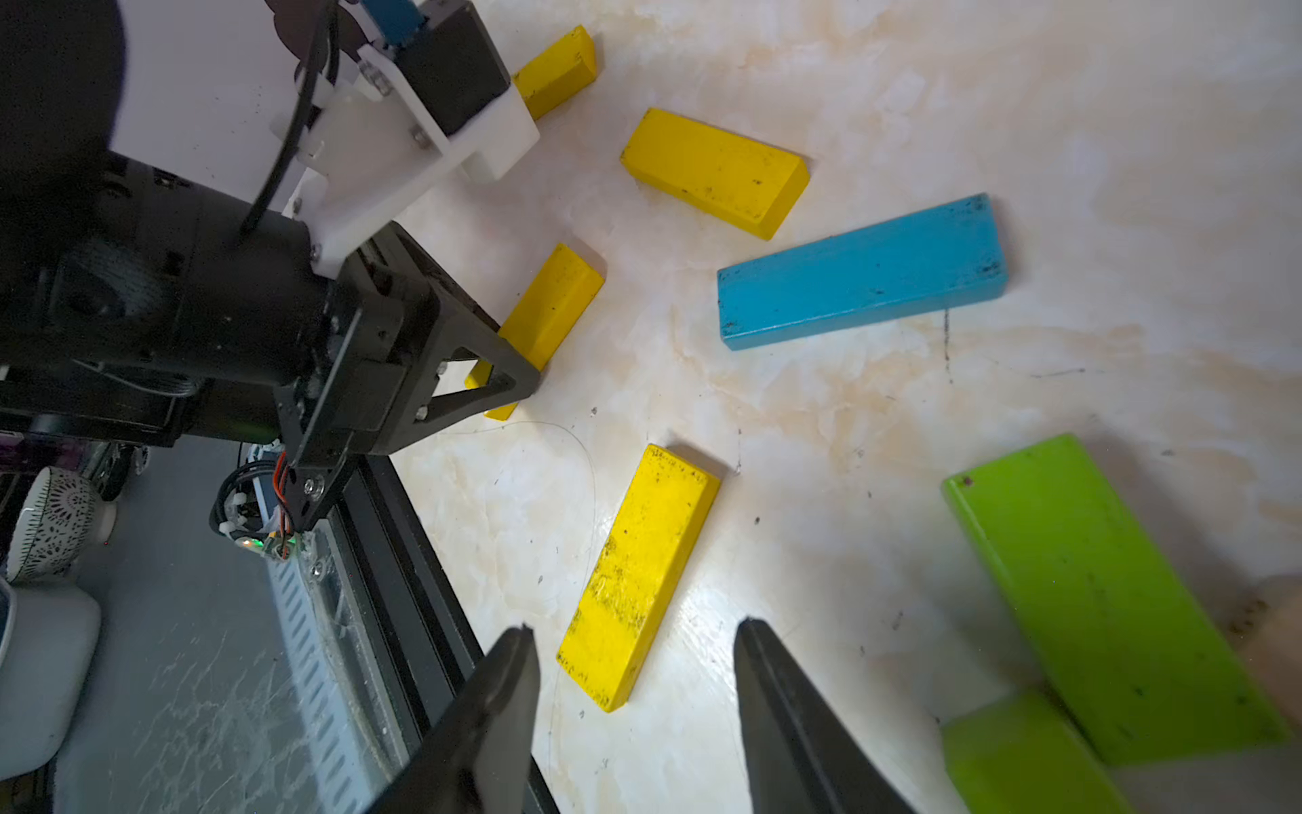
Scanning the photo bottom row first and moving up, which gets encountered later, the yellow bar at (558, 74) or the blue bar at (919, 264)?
the yellow bar

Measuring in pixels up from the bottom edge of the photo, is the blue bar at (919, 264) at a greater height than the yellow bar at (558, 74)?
no

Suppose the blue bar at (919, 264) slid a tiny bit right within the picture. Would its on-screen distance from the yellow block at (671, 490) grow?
yes

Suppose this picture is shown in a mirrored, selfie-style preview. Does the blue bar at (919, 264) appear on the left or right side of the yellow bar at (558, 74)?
left

